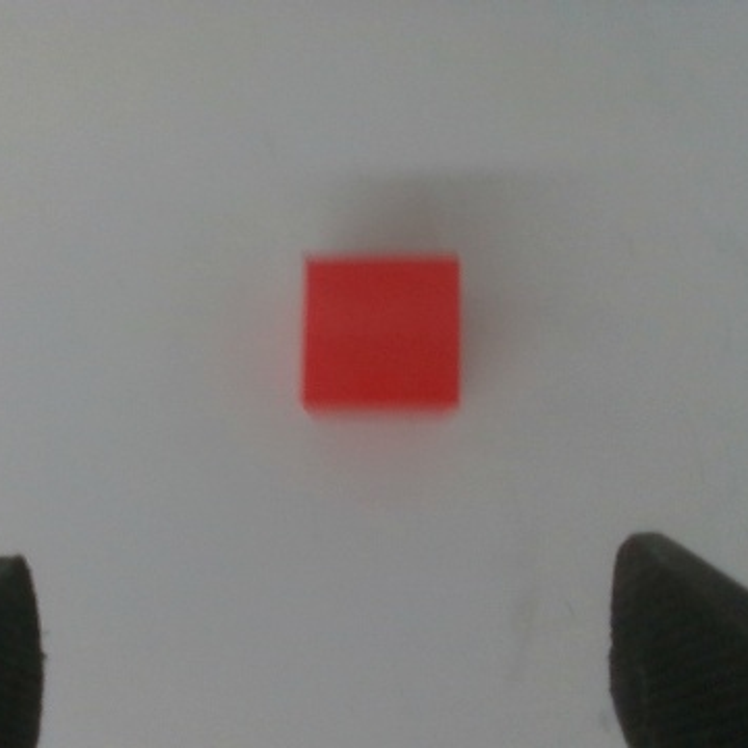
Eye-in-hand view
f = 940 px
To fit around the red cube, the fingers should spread 4.7 cm.
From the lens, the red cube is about 29.5 cm away.
